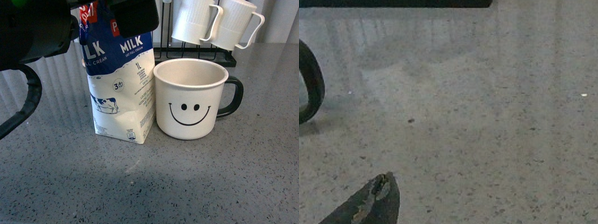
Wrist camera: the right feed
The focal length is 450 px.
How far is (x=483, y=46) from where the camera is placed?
0.414 m

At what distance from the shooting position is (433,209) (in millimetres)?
250

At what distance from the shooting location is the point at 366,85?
37.2 centimetres

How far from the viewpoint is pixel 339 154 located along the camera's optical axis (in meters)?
0.301

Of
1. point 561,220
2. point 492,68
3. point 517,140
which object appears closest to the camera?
point 561,220

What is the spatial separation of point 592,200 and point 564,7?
11.48 inches

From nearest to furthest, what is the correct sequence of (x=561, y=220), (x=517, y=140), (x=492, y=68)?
1. (x=561, y=220)
2. (x=517, y=140)
3. (x=492, y=68)

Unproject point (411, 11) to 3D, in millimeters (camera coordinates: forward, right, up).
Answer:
(500, -39, 110)

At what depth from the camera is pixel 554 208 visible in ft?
0.782

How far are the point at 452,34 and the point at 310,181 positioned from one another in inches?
8.33

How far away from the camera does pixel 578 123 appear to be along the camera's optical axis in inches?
11.70

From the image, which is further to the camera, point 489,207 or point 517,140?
point 517,140

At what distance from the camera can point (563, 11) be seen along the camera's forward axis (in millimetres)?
467

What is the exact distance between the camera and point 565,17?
45.1cm

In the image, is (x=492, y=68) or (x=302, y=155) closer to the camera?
(x=302, y=155)

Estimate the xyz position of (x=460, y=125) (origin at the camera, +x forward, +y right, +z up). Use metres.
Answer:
(0.312, 0.009, -0.009)

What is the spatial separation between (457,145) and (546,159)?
5.8 cm

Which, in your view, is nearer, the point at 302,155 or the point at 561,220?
the point at 561,220

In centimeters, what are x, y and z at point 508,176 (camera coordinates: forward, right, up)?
(26.3, 3.5, -3.8)

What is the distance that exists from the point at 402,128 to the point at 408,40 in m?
0.146

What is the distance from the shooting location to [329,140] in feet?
1.033

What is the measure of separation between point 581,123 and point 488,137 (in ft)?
0.208

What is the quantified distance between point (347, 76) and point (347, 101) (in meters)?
0.040
